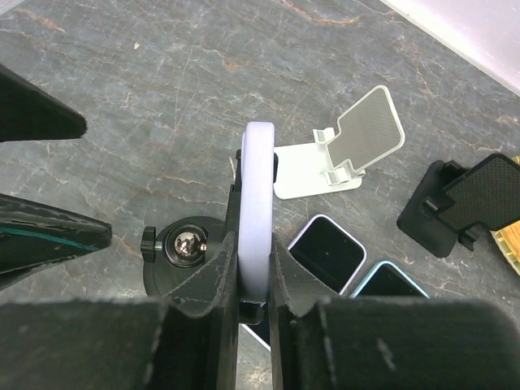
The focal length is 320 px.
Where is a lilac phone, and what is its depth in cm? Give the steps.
Location: (258, 195)
Edges: (252, 302), (259, 122)
Span in the image = sqrt((259 - 252)^2 + (302 - 122)^2) = 180 px
True span ≈ 7.0 cm
Depth = focal length * true span / span in the image = 320 * 7.0 / 180 = 12.4 cm
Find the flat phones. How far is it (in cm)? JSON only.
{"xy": [325, 252], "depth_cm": 34.9}
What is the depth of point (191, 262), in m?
0.170
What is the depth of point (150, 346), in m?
0.032
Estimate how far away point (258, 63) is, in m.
0.431
